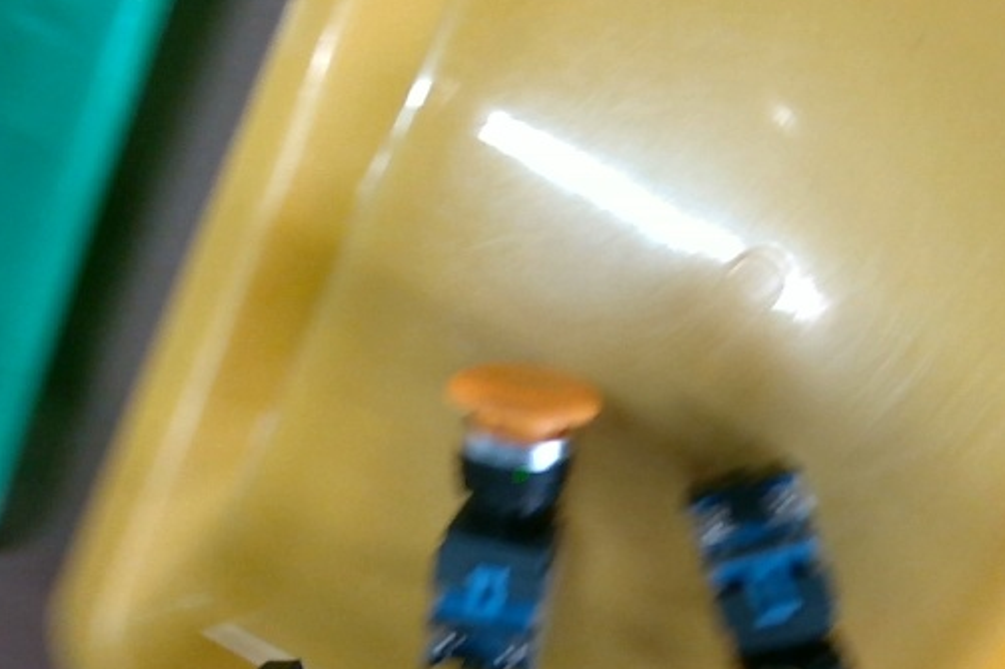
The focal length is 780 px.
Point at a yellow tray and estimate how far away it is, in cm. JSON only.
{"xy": [858, 200], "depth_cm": 20.2}
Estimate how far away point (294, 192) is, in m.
0.197
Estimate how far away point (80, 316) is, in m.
0.231
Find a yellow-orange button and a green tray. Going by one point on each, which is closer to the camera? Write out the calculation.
Yellow-orange button: at (520, 402), depth ≈ 18.9 cm
Green tray: at (54, 2), depth ≈ 21.6 cm
Depths: 18.9 < 21.6
Closer: yellow-orange button
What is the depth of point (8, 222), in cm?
22.8
